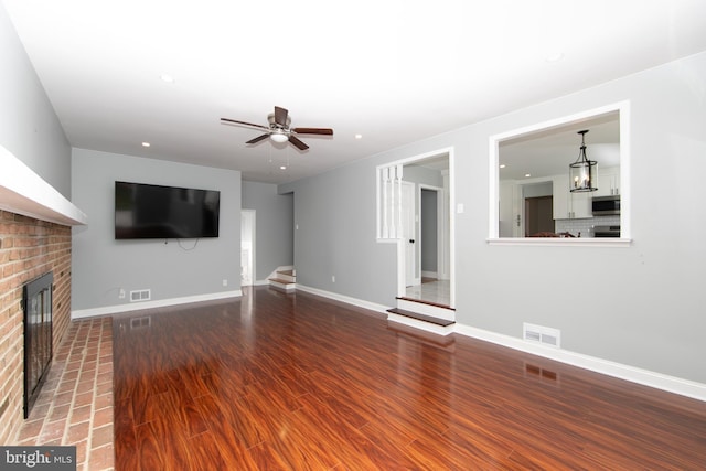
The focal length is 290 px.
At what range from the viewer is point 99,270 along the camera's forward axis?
4.76m

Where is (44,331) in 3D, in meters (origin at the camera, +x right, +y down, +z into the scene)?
(-2.64, 0.82, 2.52)

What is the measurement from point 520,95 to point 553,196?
516 cm

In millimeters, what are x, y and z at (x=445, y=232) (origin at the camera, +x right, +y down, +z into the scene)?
(2162, -78, 6895)

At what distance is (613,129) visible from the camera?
3975mm

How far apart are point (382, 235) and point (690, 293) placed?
3556mm

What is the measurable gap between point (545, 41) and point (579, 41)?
0.25 meters

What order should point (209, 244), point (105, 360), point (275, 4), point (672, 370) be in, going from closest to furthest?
point (275, 4) → point (672, 370) → point (105, 360) → point (209, 244)

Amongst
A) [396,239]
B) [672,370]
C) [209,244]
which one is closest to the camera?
[672,370]

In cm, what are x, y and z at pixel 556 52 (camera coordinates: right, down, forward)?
(156, -140, 225)

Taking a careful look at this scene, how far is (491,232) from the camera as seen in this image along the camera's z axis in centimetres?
356

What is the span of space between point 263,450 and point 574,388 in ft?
8.15

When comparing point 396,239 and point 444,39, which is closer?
point 444,39

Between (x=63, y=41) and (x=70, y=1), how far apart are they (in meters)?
0.51

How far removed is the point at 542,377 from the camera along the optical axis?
264 cm

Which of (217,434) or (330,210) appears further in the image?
(330,210)

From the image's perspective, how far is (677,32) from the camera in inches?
80.5

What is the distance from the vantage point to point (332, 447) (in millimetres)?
1771

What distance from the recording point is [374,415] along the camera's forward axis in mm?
2082

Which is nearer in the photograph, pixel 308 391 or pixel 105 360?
pixel 308 391

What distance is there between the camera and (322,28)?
6.52 ft

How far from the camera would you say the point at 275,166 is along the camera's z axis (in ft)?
18.9

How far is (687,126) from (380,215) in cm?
357
